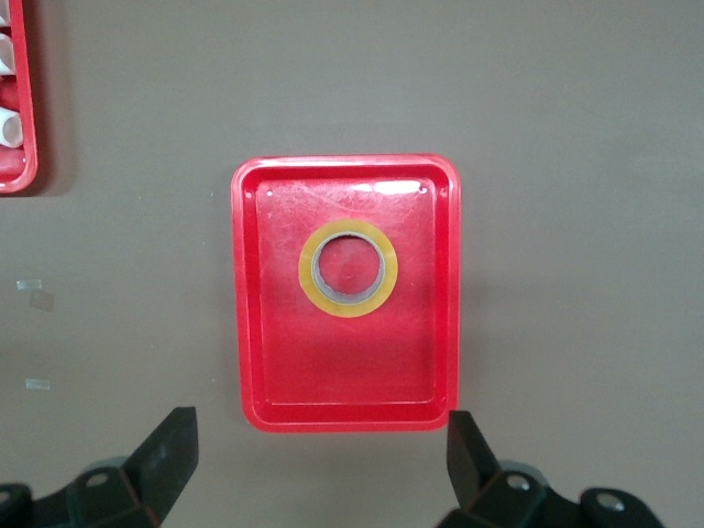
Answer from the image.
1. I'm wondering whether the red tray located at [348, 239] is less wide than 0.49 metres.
yes
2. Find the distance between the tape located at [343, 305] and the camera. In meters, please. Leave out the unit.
0.482
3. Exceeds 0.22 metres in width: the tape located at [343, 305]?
no
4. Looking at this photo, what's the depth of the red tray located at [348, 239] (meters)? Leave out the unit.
0.523
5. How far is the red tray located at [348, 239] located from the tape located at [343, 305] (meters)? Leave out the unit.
0.088
